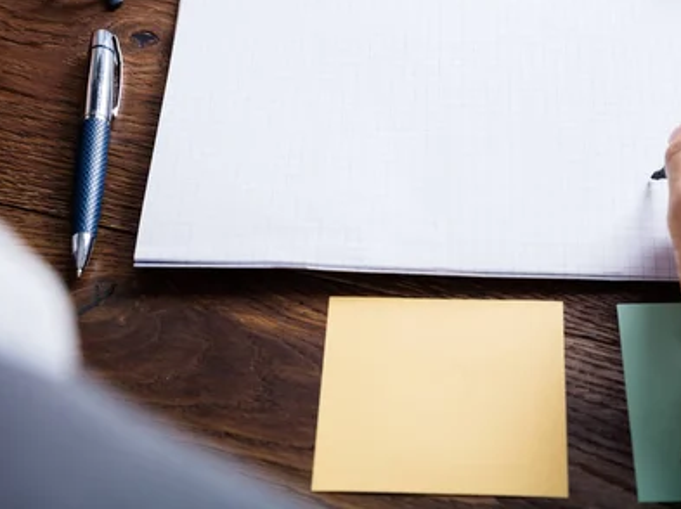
(1) Width of the yellow sticky note near (442,399) greater than 10 cm?
Solution: No.
(2) Any idea how wide the blue ballpoint pen near (96,141) is (centimetres)?
Solution: Around 1.1 cm.
(3) What's the distance to the pen clip from the camera position (centimetres)?
Solution: Around 65.1 cm.
(4) Say the depth of the yellow sticky note near (442,399). Measure in centimetres.
Solution: Around 57.7 cm.
(5) Now find how far the blue ballpoint pen near (96,141) is from the pen clip near (118,73). Measure in centimetres.
Solution: Around 3.6 cm.
(6) The green sticky note near (664,393) — depth (centimetres)?
Solution: Around 57.7 cm.
